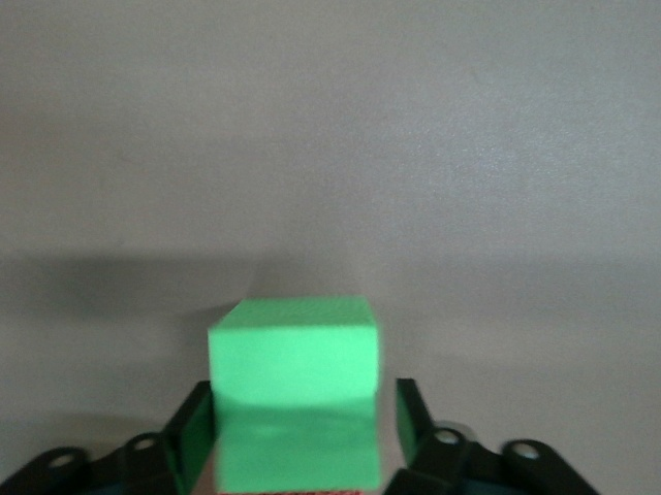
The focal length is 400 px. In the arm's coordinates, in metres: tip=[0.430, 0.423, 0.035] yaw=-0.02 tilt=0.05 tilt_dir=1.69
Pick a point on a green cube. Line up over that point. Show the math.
Green cube: pixel (294, 361)
Where the gripper would land: (306, 394)
Error right in the picture ≈ -0.002 m
Error up in the picture ≈ 0.021 m
Picture right, in the arm's axes = (cos(yaw), sin(yaw)) = (cos(-0.02), sin(-0.02)) = (1.000, -0.020)
Picture up, in the arm's axes = (-sin(yaw), cos(yaw)) = (0.020, 1.000)
Move = error right × picture right + error up × picture up = -0.002 × (1.000, -0.020) + 0.021 × (0.020, 1.000) = (-0.002, 0.021) m
New position = tip + move = (0.430, 0.423) + (-0.002, 0.021) = (0.428, 0.444) m
Distance to move = √((-0.002)² + 0.021²) = 0.021 m
Already lined up (within 0.02 m)? 0.021 ≥ 0.02, so no
